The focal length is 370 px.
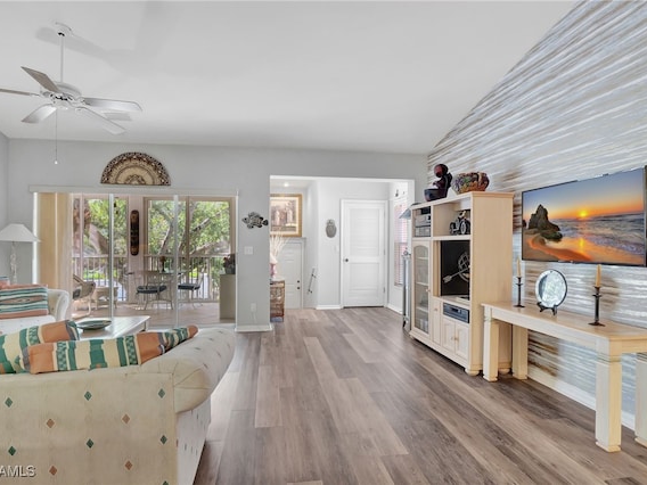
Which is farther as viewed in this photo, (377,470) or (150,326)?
(150,326)

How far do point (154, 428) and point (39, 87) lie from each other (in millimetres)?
3907

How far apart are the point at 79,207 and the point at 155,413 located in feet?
15.1

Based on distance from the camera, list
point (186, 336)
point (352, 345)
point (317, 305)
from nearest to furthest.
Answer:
point (186, 336) → point (352, 345) → point (317, 305)

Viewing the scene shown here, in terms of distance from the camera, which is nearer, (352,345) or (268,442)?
(268,442)

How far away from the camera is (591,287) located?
9.57 ft

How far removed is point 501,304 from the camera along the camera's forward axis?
11.4ft

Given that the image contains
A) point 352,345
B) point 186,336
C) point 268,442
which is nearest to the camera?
point 186,336

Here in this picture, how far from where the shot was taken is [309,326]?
5682 mm

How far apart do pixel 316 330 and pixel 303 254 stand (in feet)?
8.65

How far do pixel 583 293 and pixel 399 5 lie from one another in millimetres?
2676

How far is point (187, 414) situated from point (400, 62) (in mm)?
3368

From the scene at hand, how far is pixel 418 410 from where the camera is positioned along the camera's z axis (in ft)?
9.20

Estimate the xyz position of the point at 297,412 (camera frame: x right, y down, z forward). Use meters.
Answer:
(-0.19, 1.26, 2.75)

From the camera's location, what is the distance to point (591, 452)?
2262 millimetres

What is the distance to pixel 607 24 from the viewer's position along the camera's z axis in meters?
2.77

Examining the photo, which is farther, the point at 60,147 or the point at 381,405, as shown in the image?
the point at 60,147

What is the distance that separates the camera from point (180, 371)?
1552 mm

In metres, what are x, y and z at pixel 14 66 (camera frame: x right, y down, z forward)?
(-2.81, -1.60, 3.38)

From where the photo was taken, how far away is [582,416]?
108 inches

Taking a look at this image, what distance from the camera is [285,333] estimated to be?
5243 millimetres

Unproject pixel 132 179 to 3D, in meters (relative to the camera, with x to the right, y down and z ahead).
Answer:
(-2.66, -0.88, 5.18)

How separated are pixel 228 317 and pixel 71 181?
112 inches
